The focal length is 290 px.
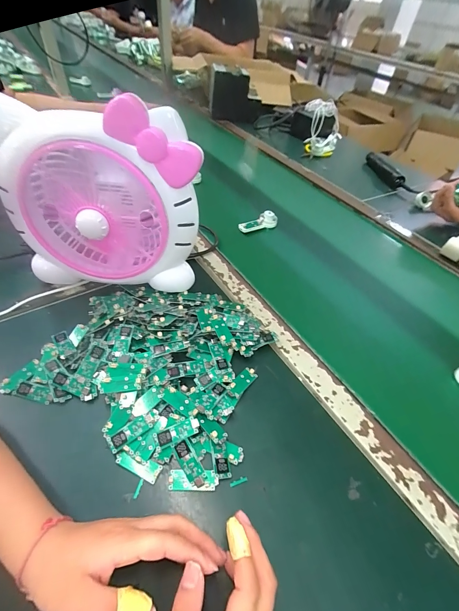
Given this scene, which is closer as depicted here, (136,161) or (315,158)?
(136,161)

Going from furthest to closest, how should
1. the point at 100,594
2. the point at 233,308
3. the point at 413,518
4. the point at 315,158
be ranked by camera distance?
the point at 315,158 → the point at 233,308 → the point at 413,518 → the point at 100,594

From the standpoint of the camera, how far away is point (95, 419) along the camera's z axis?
35.0 cm

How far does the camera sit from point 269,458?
332mm

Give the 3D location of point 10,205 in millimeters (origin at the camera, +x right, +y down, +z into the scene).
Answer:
(-286, -131, 383)

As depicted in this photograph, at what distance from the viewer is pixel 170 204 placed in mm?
381

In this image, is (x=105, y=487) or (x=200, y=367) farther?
(x=200, y=367)

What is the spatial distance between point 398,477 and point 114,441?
1.043 feet

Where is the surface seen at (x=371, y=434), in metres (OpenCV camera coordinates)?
(0.174, 0.158, 0.358)

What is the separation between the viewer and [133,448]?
321mm

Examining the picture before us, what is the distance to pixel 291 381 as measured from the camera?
0.403 metres

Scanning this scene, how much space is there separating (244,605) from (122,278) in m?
0.396

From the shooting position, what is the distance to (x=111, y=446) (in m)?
0.320

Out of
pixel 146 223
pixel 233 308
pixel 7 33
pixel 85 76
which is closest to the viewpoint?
pixel 146 223

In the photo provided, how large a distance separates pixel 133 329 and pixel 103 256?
174 millimetres

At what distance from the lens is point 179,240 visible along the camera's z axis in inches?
16.36

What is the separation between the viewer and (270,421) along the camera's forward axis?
0.362 metres

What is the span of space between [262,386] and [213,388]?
0.067 m

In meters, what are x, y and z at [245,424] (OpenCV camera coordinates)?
(0.020, 0.145, 0.356)

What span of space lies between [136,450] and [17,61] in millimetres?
1744

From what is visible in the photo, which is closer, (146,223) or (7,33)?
(146,223)

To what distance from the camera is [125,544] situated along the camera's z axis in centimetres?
22.2

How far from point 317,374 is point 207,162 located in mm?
639
